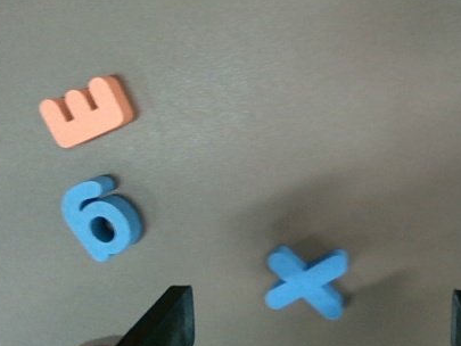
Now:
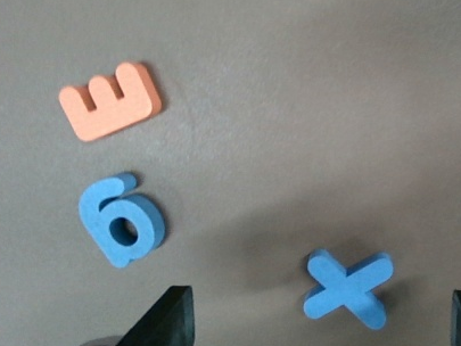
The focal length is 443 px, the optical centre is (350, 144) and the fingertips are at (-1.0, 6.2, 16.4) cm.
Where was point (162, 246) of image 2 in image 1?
[138, 242]
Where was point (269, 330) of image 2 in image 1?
[237, 320]
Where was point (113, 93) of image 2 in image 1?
[87, 105]
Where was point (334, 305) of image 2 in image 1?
[293, 297]
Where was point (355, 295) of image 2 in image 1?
[313, 288]
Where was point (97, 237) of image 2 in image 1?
[79, 234]
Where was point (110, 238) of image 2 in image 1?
[91, 235]
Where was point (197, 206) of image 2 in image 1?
[169, 205]
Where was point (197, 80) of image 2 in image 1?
[165, 90]
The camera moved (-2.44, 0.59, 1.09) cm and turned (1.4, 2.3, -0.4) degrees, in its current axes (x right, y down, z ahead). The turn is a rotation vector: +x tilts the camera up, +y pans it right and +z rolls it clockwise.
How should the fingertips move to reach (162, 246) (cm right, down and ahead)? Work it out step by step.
Same point in image 1: (138, 242)
Lens distortion: small
Without the rotation = (138, 242) rotated by (-1.4, -2.3, 0.4) degrees = (114, 254)
Disparity in x = 114 − 162 = -48 px
Pixels from centre = 114 − 350 = -236 px
Depth = (focal length × move right − pixels from centre × move ahead) / disparity = (443 × (-2.44) − (-236) × 1.09) / (-48) = (-1080.92 − (-257.24)) / (-48) = -823.68 / (-48) = 17.2 cm
Right of the camera = (x − centre x) × depth / focal length = (162 − 350) × 17.2 / 443 = -7.3 cm
Down from the camera = (y − centre y) × depth / focal length = (246 − 144) × 17.2 / 443 = 4.0 cm
From the fingertips = (right, down, depth) − fingertips = (-7.3, 4.0, 17.2) − (-1.0, 6.2, 16.4) = (-6.3, -2.2, 0.8) cm
Between the fingers? no
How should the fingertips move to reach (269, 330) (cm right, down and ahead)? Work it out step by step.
Same point in image 1: (237, 320)
Lens distortion: small
Without the rotation = (237, 320) rotated by (-1.4, -2.3, 0.4) degrees = (215, 334)
Disparity in x = 215 − 269 = -54 px
Pixels from centre = 215 − 350 = -135 px
Depth = (focal length × move right − pixels from centre × move ahead) / disparity = (443 × (-2.44) − (-135) × 1.09) / (-54) = (-1080.92 − (-147.15)) / (-54) = -933.77 / (-54) = 17.3 cm
Right of the camera = (x − centre x) × depth / focal length = (269 − 350) × 17.3 / 443 = -3.2 cm
Down from the camera = (y − centre y) × depth / focal length = (330 − 144) × 17.3 / 443 = 7.3 cm
From the fingertips = (right, down, depth) − fingertips = (-3.2, 7.3, 17.3) − (-1.0, 6.2, 16.4) = (-2.2, 1.1, 0.9) cm
Between the fingers? maybe
